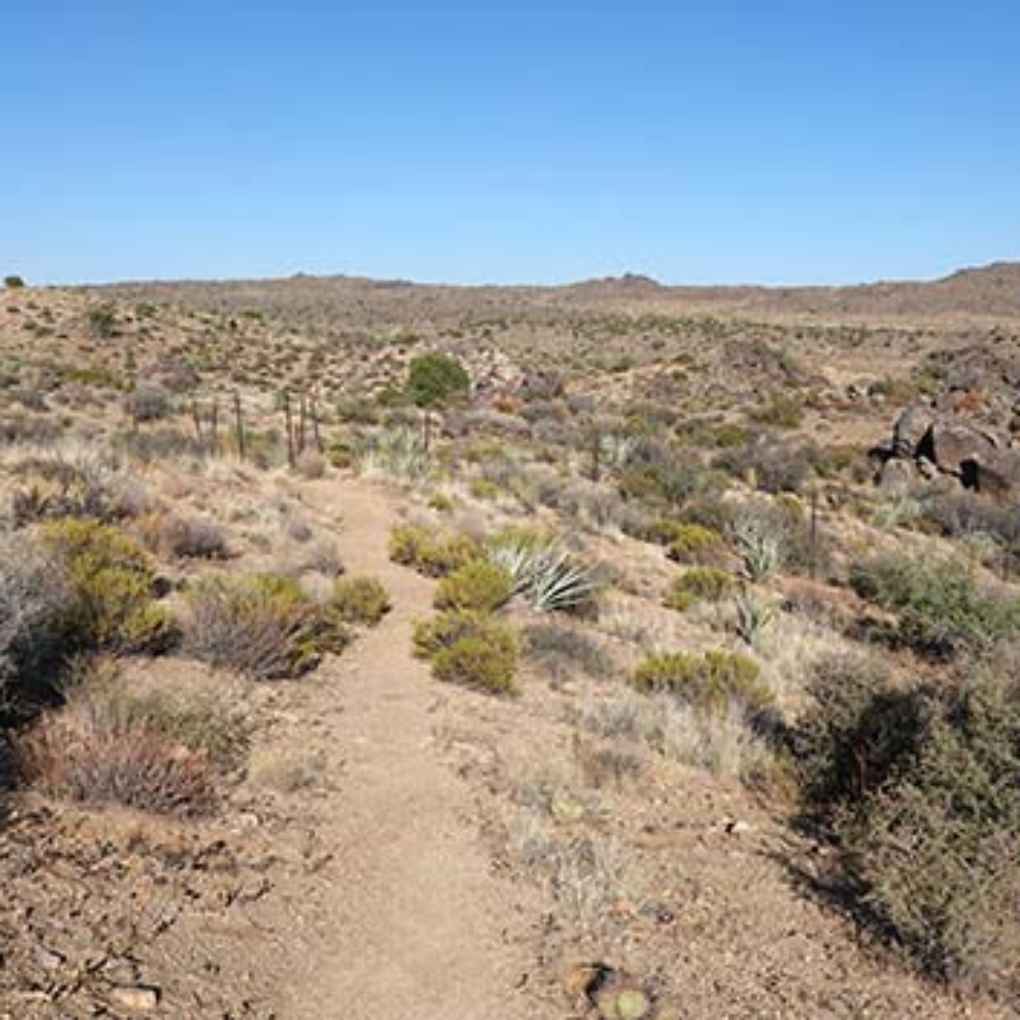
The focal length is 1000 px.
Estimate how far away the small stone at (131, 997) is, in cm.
407.4
